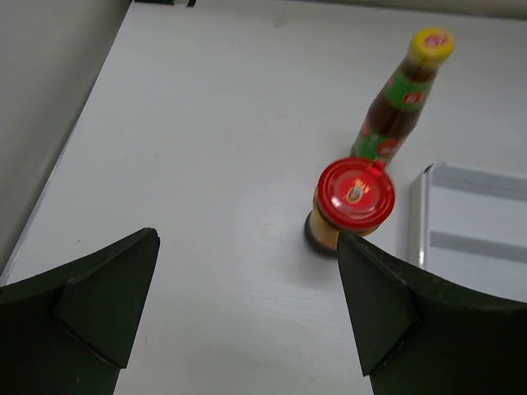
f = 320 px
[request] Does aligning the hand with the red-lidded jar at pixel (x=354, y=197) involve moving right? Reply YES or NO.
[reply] YES
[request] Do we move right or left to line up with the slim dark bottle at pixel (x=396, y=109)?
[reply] right
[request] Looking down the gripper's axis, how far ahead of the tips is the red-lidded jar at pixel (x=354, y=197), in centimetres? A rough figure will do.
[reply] around 9 centimetres
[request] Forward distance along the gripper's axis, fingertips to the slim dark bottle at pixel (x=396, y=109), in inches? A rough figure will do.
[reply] around 7 inches
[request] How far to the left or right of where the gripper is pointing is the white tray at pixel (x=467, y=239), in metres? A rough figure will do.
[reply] right: 0.25 metres
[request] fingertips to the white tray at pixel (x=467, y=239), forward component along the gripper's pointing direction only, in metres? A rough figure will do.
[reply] around 0.12 metres
